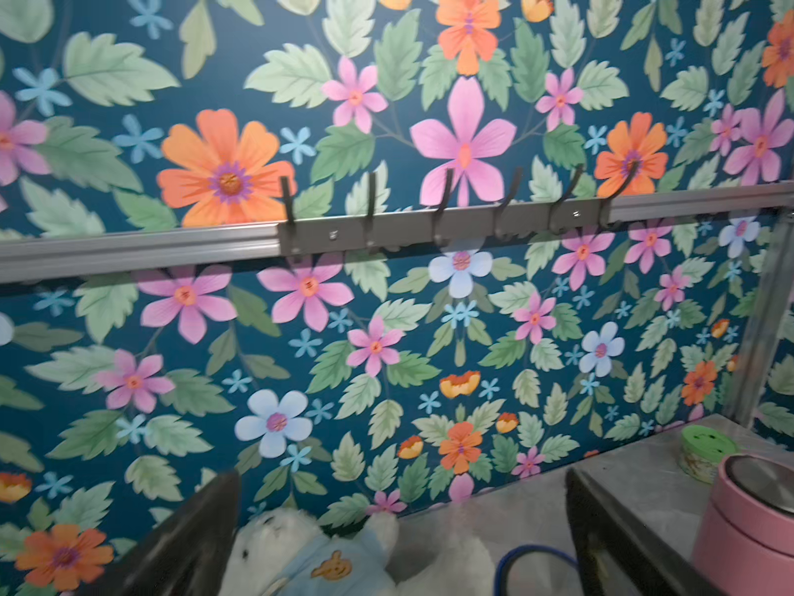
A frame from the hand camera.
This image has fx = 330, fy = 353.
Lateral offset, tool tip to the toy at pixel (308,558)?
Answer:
It's 0.101 meters to the left.
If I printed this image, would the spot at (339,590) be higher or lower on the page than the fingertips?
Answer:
In the image, the spot at (339,590) appears lower than the fingertips.
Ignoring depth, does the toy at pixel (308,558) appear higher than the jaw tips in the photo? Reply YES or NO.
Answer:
NO.
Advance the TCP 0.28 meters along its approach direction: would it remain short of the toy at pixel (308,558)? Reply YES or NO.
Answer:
NO
